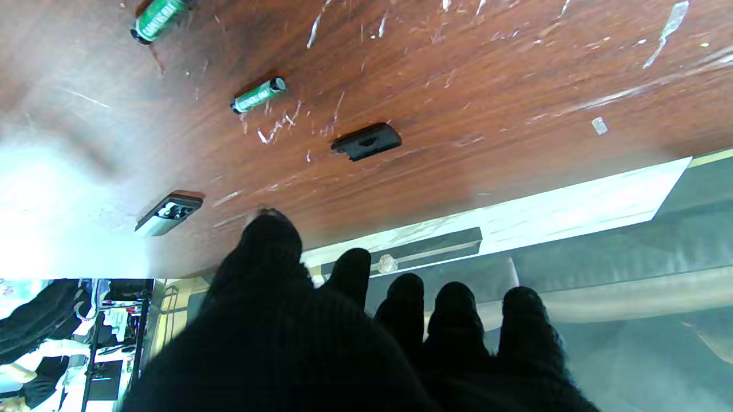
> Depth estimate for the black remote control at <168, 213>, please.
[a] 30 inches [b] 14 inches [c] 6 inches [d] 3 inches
[b]
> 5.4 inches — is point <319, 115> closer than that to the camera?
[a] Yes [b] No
[b]
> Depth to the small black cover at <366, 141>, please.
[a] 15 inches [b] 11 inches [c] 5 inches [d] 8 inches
[b]
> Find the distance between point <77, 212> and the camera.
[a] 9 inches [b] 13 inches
[b]
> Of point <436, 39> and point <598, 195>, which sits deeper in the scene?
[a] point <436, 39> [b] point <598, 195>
[b]
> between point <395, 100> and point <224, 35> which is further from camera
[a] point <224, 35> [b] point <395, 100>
[b]
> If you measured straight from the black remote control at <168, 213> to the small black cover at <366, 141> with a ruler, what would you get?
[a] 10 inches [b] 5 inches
[a]
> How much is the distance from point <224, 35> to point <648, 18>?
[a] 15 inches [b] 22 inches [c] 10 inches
[c]
